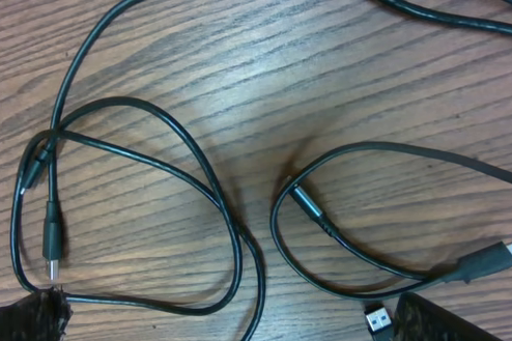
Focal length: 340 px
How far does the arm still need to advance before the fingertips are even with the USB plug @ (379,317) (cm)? I'd say 7.5 cm.
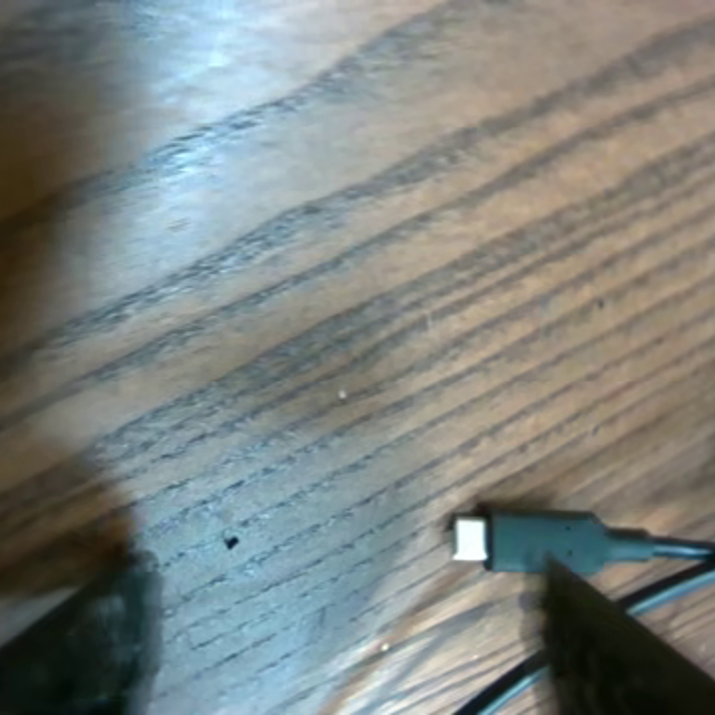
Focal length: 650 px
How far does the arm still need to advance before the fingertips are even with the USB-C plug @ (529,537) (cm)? I'd say 3.1 cm.
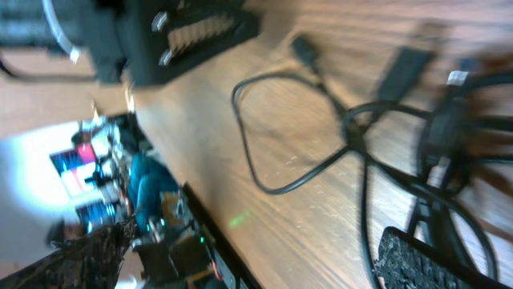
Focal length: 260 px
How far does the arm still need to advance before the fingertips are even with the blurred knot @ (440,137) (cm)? I'd say 4.8 cm.
